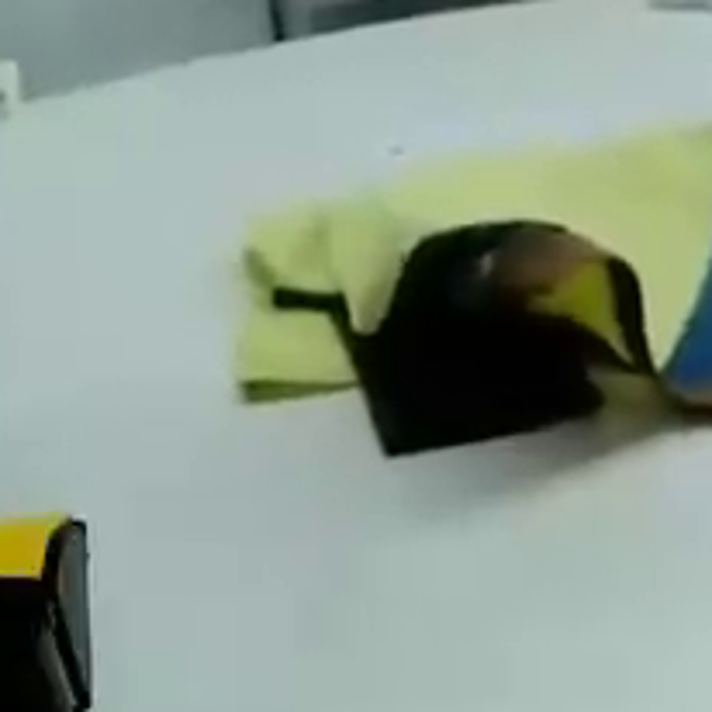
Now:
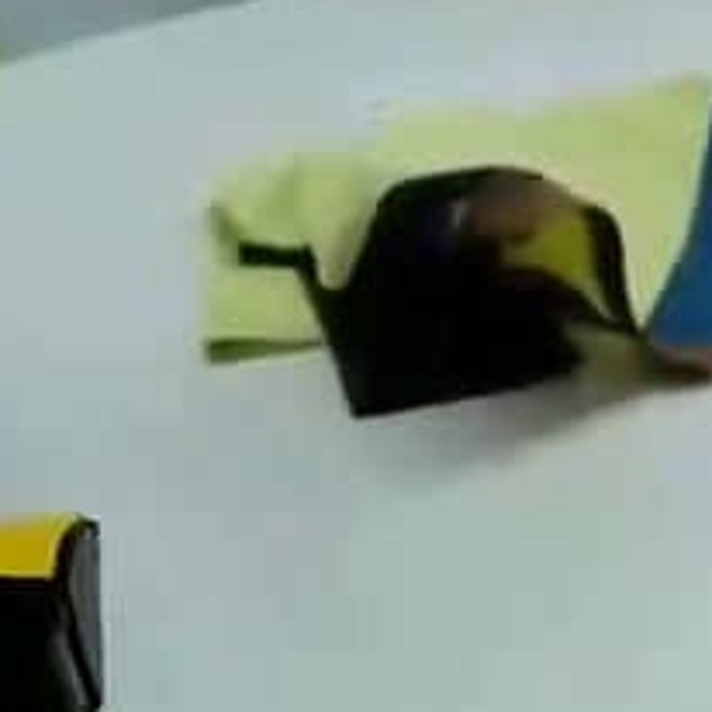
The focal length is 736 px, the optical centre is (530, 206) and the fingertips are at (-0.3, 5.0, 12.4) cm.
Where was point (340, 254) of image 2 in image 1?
[371, 300]
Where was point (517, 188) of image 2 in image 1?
[542, 240]
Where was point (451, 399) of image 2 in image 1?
[478, 438]
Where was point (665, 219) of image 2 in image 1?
[684, 266]
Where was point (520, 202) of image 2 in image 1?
[545, 253]
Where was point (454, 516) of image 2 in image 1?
[477, 548]
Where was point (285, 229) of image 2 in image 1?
[318, 276]
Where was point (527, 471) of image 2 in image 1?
[550, 507]
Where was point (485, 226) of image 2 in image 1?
[512, 277]
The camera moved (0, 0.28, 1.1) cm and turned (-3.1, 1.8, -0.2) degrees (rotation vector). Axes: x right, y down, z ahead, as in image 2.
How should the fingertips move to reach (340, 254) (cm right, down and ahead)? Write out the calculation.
In image 1: (371, 300)
Lens distortion: small
Without the rotation = (371, 300) rotated by (3.1, -1.8, 0.2) degrees = (347, 260)
Parallax in x = 347 - 340 = 7 px, too small to triangulate
Depth by eye ≈ 31.7 cm
Right of the camera ≈ -8.4 cm
Down from the camera ≈ 2.1 cm
From the fingertips = (right, down, depth) - fingertips = (-8.4, 2.1, 31.7) - (-0.3, 5.0, 12.4) = (-8.1, -2.9, 19.3) cm
Between the fingers? no
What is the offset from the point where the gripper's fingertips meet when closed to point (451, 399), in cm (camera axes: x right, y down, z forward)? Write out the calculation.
In image 1: (478, 438)
Lens distortion: small
Without the rotation = (478, 438) rotated by (3.1, -1.8, 0.2) degrees = (455, 395)
Parallax in x = 455 - 451 = 4 px, too small to triangulate
Depth by eye ≈ 25.7 cm
Right of the camera ≈ -2.8 cm
Down from the camera ≈ 6.9 cm
From the fingertips = (right, down, depth) - fingertips = (-2.8, 6.9, 25.7) - (-0.3, 5.0, 12.4) = (-2.5, 1.9, 13.3) cm
Between the fingers? no
